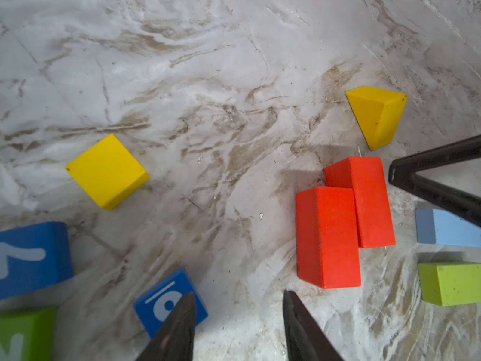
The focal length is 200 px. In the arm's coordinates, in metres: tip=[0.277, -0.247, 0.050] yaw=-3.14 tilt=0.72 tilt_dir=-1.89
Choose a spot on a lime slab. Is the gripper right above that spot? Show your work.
Lime slab: pixel (454, 283)
Spot straight below the gripper: (221, 286)
Gap right in the picture ≈ 0.194 m
Gap up in the picture ≈ -0.005 m
Picture right, in the arm's axes = (cos(yaw), sin(yaw)) = (cos(-3.14), sin(-3.14)) = (-1.000, -0.002)
Picture up, in the arm's axes = (-sin(yaw), cos(yaw)) = (0.002, -1.000)
Move = gap right × picture right + gap up × picture up = 0.194 × (-1.000, -0.002) + (-0.005) × (0.002, -1.000) = (-0.194, 0.005) m
Goal = tip + move = (0.277, -0.247) + (-0.194, 0.005) = (0.083, -0.242) m
Length of the move = √((-0.194)² + 0.005²) = 0.194 m
Lined up (within 0.02 m)? 0.194 ≥ 0.02, so no
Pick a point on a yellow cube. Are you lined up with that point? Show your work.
Yellow cube: pixel (107, 172)
Spot straight below the gripper: (221, 286)
Gap right in the picture ≈ -0.071 m
Gap up in the picture ≈ 0.064 m
Picture right, in the arm's axes = (cos(yaw), sin(yaw)) = (cos(-3.14), sin(-3.14)) = (-1.000, -0.002)
Picture up, in the arm's axes = (-sin(yaw), cos(yaw)) = (0.002, -1.000)
Move = gap right × picture right + gap up × picture up = -0.071 × (-1.000, -0.002) + 0.064 × (0.002, -1.000) = (0.071, -0.064) m
Goal = tip + move = (0.277, -0.247) + (0.071, -0.064) = (0.348, -0.311) m
Length of the move = √(0.071² + (-0.064)²) = 0.096 m
Lined up (within 0.02 m)? 0.096 ≥ 0.02, so no
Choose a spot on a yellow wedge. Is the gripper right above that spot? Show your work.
Yellow wedge: pixel (376, 115)
Spot straight below the gripper: (221, 286)
Gap right in the picture ≈ 0.127 m
Gap up in the picture ≈ 0.125 m
Picture right, in the arm's axes = (cos(yaw), sin(yaw)) = (cos(-3.14), sin(-3.14)) = (-1.000, -0.002)
Picture up, in the arm's axes = (-sin(yaw), cos(yaw)) = (0.002, -1.000)
Move = gap right × picture right + gap up × picture up = 0.127 × (-1.000, -0.002) + 0.125 × (0.002, -1.000) = (-0.127, -0.125) m
Goal = tip + move = (0.277, -0.247) + (-0.127, -0.125) = (0.150, -0.372) m
Length of the move = √((-0.127)² + (-0.125)²) = 0.178 m
Lined up (within 0.02 m)? 0.178 ≥ 0.02, so no
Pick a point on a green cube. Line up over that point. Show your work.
Green cube: pixel (6, 334)
Spot straight below the gripper: (221, 286)
Gap right in the picture ≈ -0.104 m
Gap up in the picture ≈ -0.011 m
Picture right, in the arm's axes = (cos(yaw), sin(yaw)) = (cos(-3.14), sin(-3.14)) = (-1.000, -0.002)
Picture up, in the arm's axes = (-sin(yaw), cos(yaw)) = (0.002, -1.000)
Move = gap right × picture right + gap up × picture up = -0.104 × (-1.000, -0.002) + (-0.011) × (0.002, -1.000) = (0.104, 0.011) m
Goal = tip + move = (0.277, -0.247) + (0.104, 0.011) = (0.381, -0.236) m
Length of the move = √(0.104² + 0.011²) = 0.105 m
Lined up before the move (within 0.02 m)? 0.105 ≥ 0.02, so no
